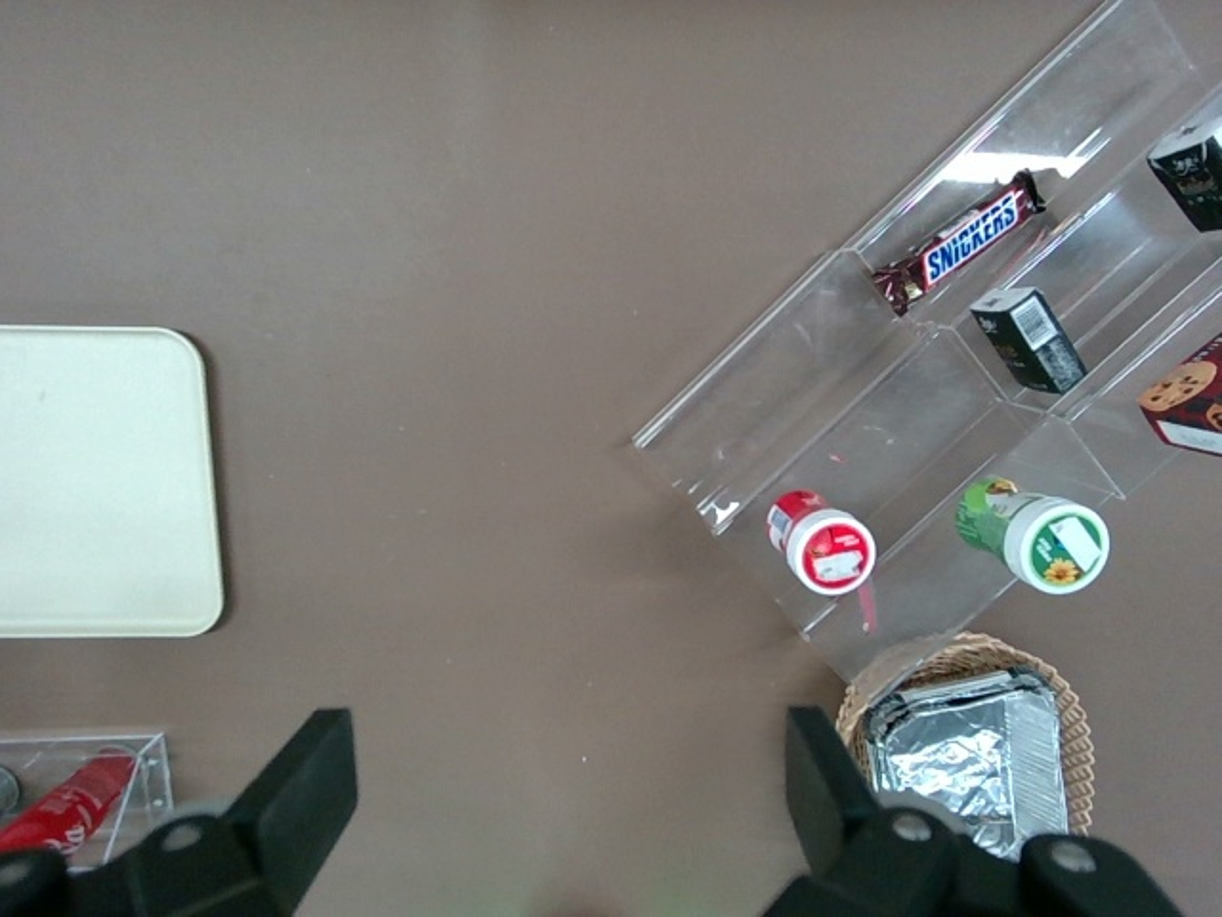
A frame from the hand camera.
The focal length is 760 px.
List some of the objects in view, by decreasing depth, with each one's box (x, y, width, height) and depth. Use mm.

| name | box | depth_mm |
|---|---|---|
| clear plastic organizer | [634, 0, 588, 693] | 618 |
| clear plastic bin | [808, 418, 309, 279] | 613 |
| clear plastic bin | [634, 252, 286, 281] | 612 |
| silver foil package | [865, 667, 202, 193] | 598 |
| snickers candy bar | [873, 170, 171, 145] | 545 |
| small black box | [972, 287, 114, 107] | 474 |
| red white canister | [768, 491, 108, 105] | 438 |
| green white canister | [957, 478, 152, 116] | 418 |

